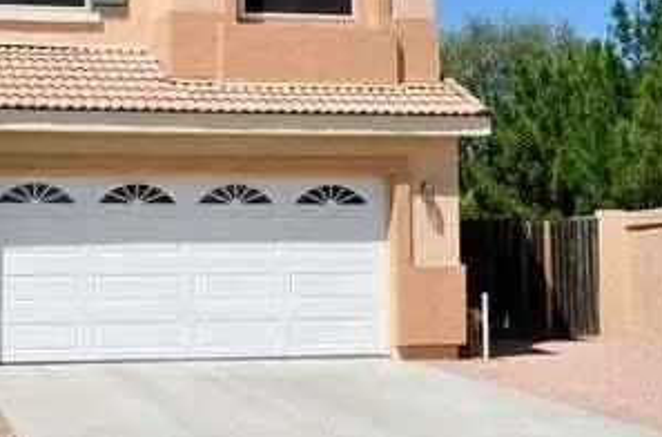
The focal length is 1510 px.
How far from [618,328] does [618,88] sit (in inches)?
264

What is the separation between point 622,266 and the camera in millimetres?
20593

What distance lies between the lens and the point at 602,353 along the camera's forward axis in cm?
1927

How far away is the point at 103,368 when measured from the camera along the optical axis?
1658cm

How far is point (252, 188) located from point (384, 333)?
93.3 inches

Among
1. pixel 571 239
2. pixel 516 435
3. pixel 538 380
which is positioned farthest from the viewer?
pixel 571 239

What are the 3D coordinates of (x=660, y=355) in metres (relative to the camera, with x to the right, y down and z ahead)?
(3.98, 1.66, 18.99)

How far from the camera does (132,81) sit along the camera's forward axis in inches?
694

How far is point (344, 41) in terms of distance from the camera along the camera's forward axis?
1844 cm

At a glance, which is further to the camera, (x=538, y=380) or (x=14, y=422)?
(x=538, y=380)

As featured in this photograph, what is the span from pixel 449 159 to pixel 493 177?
7.75 m

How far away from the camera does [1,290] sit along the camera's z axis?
1678 cm

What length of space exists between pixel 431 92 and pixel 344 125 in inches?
58.0

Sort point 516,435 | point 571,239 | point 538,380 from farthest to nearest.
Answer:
point 571,239 → point 538,380 → point 516,435

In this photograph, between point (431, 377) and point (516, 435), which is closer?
point (516, 435)

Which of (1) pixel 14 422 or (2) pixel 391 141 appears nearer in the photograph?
(1) pixel 14 422

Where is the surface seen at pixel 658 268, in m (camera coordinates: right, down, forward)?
(4.13, 0.63, 19.78)

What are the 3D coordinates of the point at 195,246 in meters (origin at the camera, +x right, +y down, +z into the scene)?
(-1.58, 0.33, 17.59)

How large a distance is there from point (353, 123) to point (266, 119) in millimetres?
1045

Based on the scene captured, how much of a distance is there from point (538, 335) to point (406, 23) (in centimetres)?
529

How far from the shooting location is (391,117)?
1783cm

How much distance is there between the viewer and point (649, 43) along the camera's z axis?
27585 millimetres

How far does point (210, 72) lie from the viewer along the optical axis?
1800 cm
